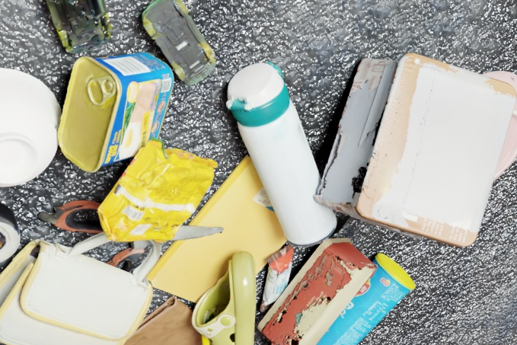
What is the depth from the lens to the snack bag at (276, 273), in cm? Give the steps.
Opposite edges: (290, 244), (261, 312)
Real size across the view ≈ 9.9 cm
Apparent size = √((290 − 261)² + (312 − 244)²) = 74 px
Focal length ≈ 700 px
Distance = focal length × real size / apparent size = 700 × 9.9 / 74 = 93.6 cm
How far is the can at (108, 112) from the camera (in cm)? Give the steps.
Opposite edges: (91, 56), (91, 172)
Real size across the view ≈ 10.8 cm
Apparent size = 172 − 56 = 116 px
Distance = focal length × real size / apparent size = 700 × 10.8 / 116 = 65.2 cm
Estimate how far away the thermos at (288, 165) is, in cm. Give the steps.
Opposite edges: (244, 67), (314, 243)
Real size across the view ≈ 21.2 cm
Apparent size = √((314 − 244)² + (243 − 67)²) = 189 px
Distance = focal length × real size / apparent size = 700 × 21.2 / 189 = 78.5 cm
